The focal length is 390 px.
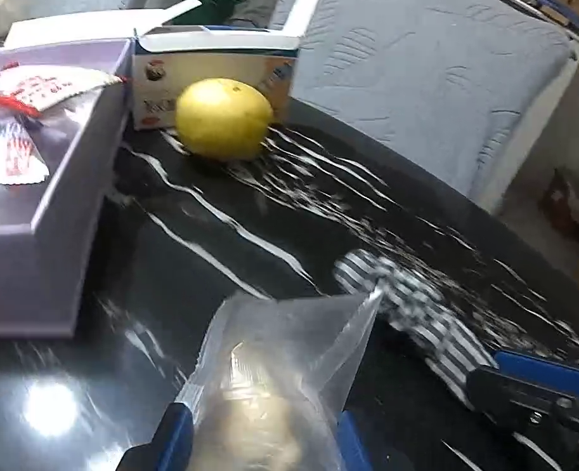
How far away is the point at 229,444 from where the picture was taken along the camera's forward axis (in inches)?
4.53

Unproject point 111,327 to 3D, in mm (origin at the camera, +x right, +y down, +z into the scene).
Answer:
(-74, 36, 146)

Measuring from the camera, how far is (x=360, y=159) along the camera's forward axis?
0.294 metres

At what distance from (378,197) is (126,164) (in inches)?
6.49

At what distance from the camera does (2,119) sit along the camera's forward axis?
5.76 inches

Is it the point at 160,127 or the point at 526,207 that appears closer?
the point at 160,127

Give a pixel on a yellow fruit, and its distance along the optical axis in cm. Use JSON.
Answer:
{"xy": [224, 119], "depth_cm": 21.2}

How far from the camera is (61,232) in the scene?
0.431 ft

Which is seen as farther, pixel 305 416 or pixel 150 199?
pixel 150 199

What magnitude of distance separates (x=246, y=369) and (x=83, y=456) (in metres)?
0.069

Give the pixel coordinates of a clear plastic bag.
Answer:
(276, 366)

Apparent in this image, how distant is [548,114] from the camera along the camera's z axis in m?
1.186

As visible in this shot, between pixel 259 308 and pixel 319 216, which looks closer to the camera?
pixel 259 308

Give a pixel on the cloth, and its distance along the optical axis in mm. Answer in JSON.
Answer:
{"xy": [409, 303], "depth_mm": 167}

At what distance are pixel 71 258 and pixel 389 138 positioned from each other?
0.473 meters

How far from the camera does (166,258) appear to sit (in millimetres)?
180

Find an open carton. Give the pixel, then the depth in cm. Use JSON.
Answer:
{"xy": [213, 61], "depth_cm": 24.4}

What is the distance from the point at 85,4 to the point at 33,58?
1.275ft

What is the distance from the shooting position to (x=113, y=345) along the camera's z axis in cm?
14.0

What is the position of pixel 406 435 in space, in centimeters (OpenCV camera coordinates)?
(5.0, 8.0, 14.1)

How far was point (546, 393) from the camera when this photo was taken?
0.118 metres
